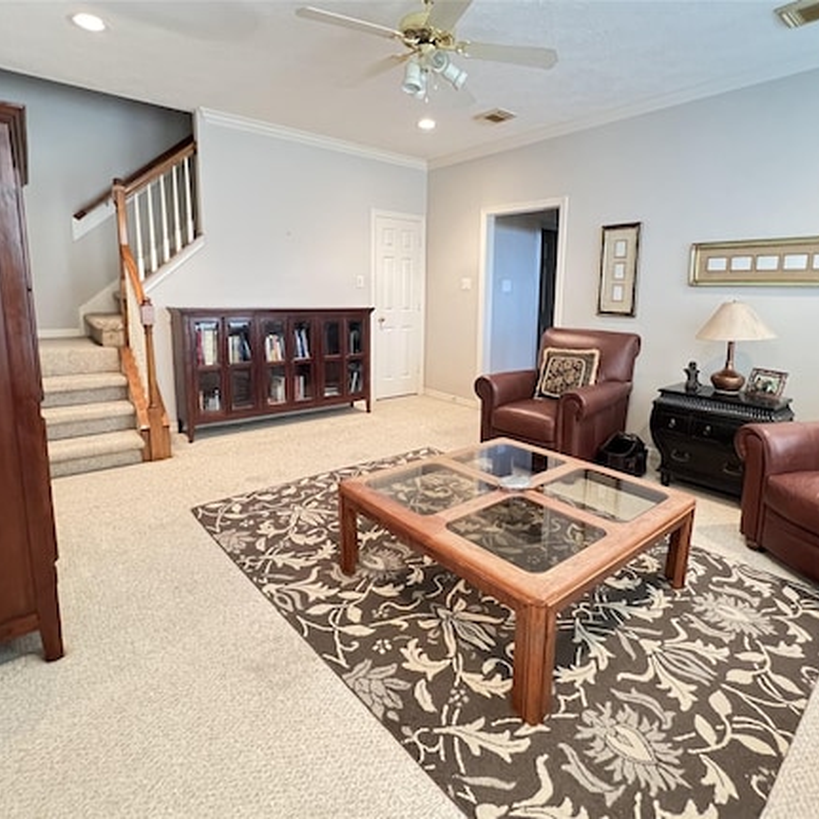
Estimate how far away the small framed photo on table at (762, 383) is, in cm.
337.5
